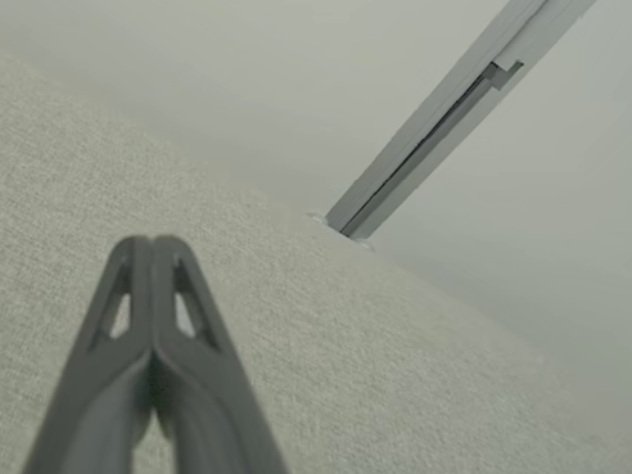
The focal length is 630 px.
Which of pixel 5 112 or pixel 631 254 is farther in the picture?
pixel 631 254

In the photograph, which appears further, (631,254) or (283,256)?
(631,254)

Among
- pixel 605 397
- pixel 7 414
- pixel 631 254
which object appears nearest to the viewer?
pixel 7 414

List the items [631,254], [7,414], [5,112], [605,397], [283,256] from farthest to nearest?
[631,254]
[605,397]
[283,256]
[5,112]
[7,414]

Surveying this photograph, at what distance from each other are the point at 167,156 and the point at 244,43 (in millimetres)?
313

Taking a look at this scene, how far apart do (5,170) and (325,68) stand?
47.4 centimetres

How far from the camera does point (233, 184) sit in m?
0.433

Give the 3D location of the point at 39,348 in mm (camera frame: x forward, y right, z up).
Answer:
(218, -100, -42)

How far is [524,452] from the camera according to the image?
1.253ft

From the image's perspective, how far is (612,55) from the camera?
719 mm

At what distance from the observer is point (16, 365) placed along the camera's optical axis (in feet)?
0.677

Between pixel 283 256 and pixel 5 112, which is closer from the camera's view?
pixel 5 112

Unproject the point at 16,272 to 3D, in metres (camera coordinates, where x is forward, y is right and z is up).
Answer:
(0.237, -0.120, -0.015)

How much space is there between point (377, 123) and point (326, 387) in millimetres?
478

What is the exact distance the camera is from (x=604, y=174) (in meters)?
0.794

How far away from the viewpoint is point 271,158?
75.3cm

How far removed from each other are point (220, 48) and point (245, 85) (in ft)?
0.168

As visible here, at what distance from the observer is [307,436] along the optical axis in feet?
0.902

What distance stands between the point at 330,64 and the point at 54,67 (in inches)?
12.27

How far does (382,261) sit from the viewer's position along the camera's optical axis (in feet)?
1.613

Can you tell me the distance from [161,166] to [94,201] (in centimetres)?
8.6

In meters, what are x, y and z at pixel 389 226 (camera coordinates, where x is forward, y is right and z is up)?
(0.820, 0.088, 0.013)

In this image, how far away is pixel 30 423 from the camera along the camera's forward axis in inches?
7.68
